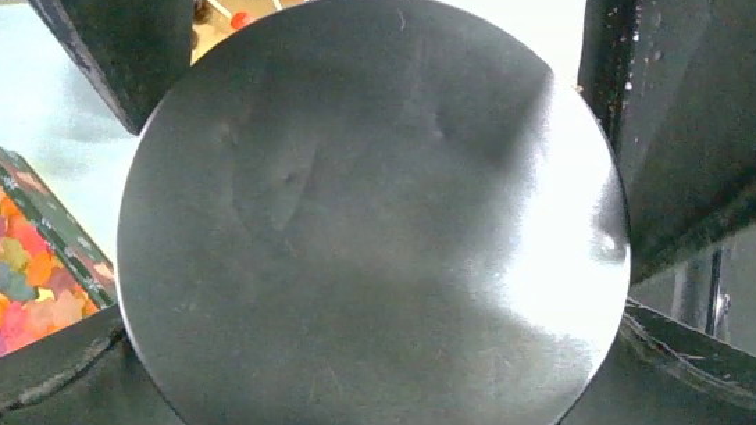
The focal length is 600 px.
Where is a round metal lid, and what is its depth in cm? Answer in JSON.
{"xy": [375, 224], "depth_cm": 9.4}
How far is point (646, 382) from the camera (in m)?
0.085
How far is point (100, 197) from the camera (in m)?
0.373
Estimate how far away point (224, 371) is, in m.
0.088
